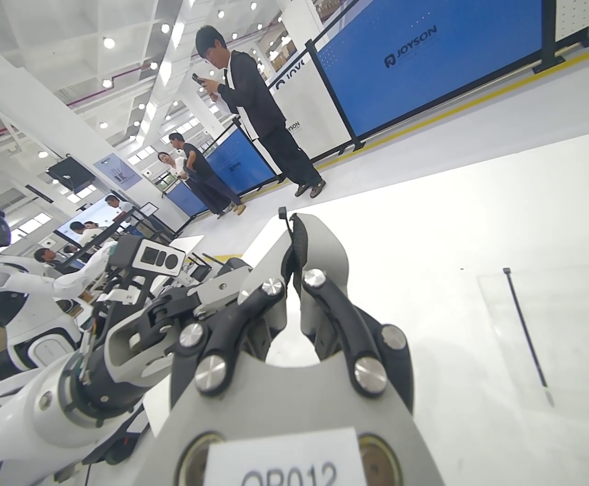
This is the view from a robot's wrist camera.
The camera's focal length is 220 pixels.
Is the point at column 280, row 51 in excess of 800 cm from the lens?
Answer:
No.
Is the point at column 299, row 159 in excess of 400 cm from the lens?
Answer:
No.
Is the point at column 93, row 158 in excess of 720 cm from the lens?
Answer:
No.
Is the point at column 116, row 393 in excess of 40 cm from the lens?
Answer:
No.
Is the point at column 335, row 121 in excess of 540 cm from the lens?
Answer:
No.
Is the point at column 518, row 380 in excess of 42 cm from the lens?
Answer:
No.
